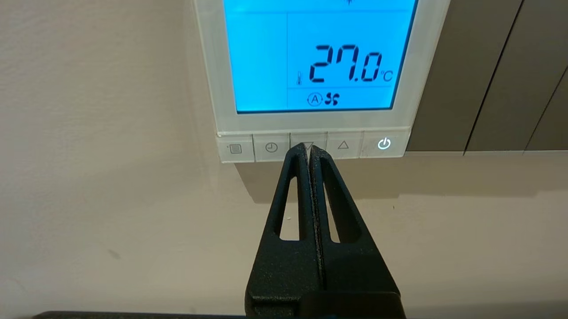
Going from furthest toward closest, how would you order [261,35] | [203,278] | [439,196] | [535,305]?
1. [535,305]
2. [203,278]
3. [439,196]
4. [261,35]

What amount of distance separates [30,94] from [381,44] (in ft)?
0.511

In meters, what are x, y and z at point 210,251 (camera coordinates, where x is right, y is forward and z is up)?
(-0.053, 0.203, -0.062)

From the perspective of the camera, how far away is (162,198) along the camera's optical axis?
17.2 centimetres

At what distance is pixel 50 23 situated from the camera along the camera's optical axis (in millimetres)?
115

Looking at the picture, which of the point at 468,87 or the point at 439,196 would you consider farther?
the point at 439,196

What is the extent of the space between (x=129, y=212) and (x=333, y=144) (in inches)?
5.27

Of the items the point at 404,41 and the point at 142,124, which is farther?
the point at 142,124

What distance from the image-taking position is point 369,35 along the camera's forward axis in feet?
0.337

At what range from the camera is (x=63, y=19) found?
0.114 meters

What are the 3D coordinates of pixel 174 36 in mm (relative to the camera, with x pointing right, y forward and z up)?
(-46, 119, 53)

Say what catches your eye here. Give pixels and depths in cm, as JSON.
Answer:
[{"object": "lit power key", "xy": [384, 144], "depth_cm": 13.1}]

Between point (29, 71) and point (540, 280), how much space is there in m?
0.378

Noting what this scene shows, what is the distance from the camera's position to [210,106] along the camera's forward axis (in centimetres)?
13.8

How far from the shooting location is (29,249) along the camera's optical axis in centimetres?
19.6

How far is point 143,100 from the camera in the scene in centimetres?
13.5

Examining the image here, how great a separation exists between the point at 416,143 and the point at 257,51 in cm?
8.3

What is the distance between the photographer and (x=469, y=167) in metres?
0.168
